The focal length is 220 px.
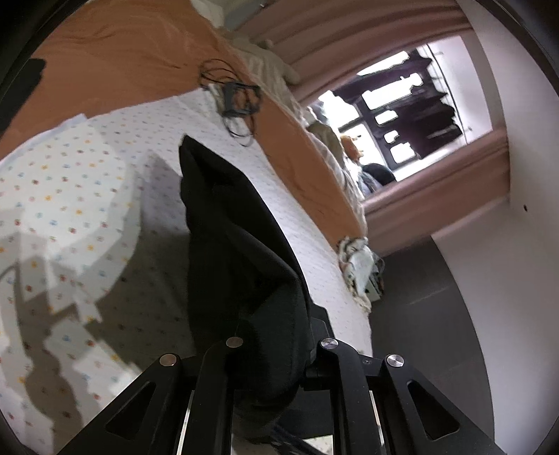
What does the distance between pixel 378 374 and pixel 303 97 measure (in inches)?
62.10

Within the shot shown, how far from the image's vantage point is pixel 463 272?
141.1 centimetres

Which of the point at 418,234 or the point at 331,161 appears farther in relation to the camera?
the point at 418,234

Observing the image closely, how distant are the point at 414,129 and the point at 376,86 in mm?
561

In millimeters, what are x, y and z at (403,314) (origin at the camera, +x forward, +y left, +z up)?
(1565, -1090, -737)

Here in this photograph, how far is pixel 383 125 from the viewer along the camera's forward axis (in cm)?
196.7

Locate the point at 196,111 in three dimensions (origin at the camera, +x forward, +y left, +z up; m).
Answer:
(0.508, 0.227, 0.324)

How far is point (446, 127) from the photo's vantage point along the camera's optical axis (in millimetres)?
1534

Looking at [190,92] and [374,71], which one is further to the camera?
[374,71]

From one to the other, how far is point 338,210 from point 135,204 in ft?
2.876

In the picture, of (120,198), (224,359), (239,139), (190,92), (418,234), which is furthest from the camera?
(418,234)

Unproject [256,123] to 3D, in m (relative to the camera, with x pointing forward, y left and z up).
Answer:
(0.699, 0.081, 0.364)

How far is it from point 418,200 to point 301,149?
1.360 m

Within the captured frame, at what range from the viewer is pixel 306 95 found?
129.2 centimetres

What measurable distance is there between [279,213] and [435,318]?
164.7cm

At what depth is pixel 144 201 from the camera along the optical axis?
0.268m

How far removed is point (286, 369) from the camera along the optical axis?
66 millimetres

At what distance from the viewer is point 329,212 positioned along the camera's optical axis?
97.0cm

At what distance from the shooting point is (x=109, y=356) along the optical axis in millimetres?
135

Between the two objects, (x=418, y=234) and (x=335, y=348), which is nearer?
(x=335, y=348)

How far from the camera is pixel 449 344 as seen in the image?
1.095m

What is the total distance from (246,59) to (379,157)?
6.961 ft

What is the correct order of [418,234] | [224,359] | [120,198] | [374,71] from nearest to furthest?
[224,359]
[120,198]
[374,71]
[418,234]
